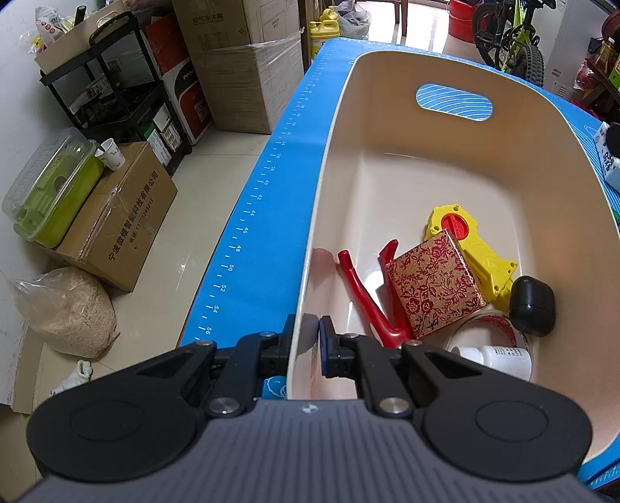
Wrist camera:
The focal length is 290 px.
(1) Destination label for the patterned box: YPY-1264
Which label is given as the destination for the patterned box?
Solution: The destination label is YPY-1264.
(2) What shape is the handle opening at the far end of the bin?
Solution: A rounded, elongated oval
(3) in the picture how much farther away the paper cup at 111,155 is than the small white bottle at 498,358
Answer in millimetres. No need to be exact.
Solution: 457mm
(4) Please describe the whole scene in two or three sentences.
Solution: A cream plastic bin sits on a blue mat with printed numbers, and inside it are a patterned box, a red-handled tool, a yellow item, a black case and a white bottle. The dark jaws of a gripper reach in from the bottom of the picture. Around the table are cardboard boxes, a black shelf cart and a bicycle on a tiled floor.
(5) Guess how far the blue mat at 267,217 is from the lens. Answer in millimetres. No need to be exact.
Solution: 271mm
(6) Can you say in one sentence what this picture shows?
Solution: A black gripper is held over the edge of a plastic bin that contains a handful of small items, in a cluttered room.
